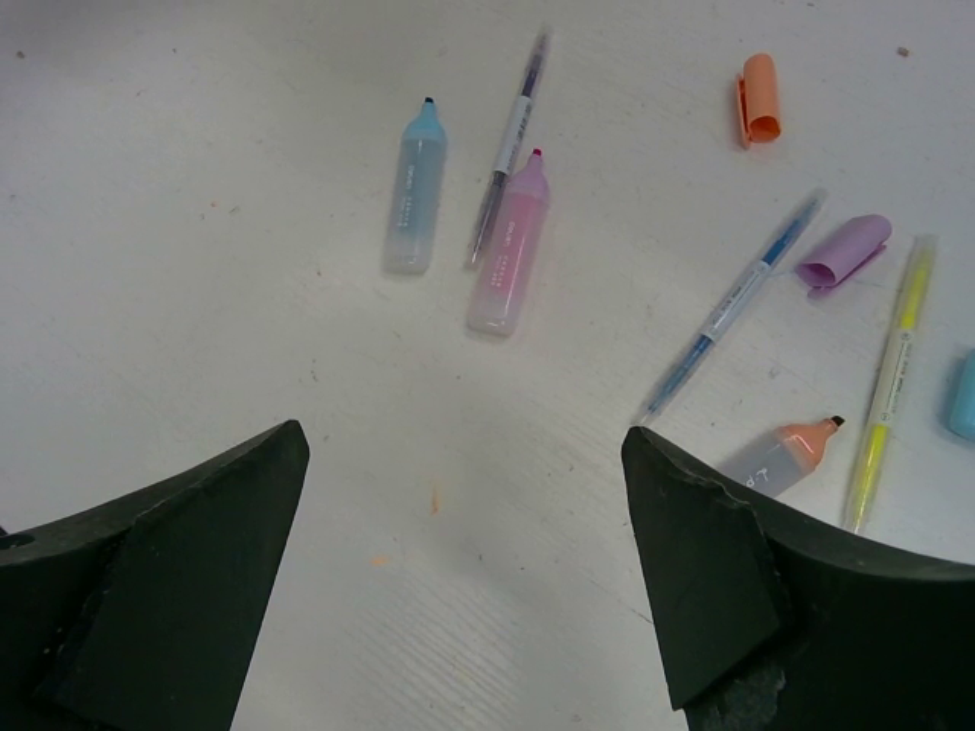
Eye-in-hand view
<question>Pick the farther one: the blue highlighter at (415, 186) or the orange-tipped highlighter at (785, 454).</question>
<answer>blue highlighter</answer>
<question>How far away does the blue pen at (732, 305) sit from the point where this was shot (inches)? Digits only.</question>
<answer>11.3</answer>
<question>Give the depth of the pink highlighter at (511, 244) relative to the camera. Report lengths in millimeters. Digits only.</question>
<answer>301</answer>
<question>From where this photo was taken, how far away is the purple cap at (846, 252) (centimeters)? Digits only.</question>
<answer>27.4</answer>
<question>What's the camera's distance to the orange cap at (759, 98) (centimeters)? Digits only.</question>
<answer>29.9</answer>
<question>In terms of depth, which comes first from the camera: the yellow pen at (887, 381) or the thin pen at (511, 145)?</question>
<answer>yellow pen</answer>
